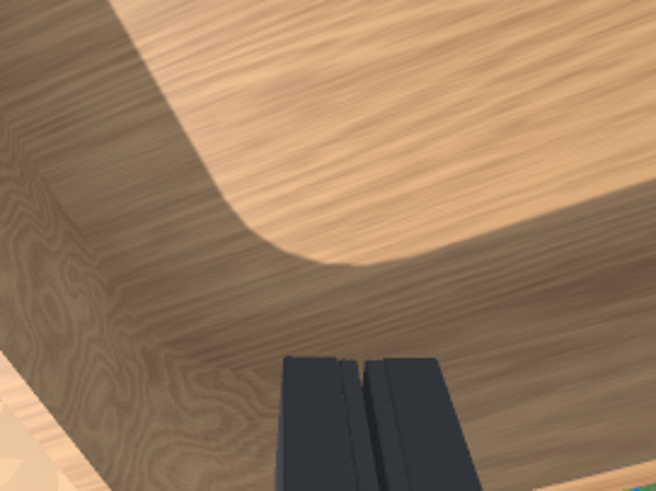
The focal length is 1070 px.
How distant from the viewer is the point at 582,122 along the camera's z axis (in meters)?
0.270

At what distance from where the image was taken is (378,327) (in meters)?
0.311

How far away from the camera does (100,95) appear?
258mm

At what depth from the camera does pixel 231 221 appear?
0.285 m

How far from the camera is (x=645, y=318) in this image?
0.285 meters

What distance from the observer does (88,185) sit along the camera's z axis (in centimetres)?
27.5
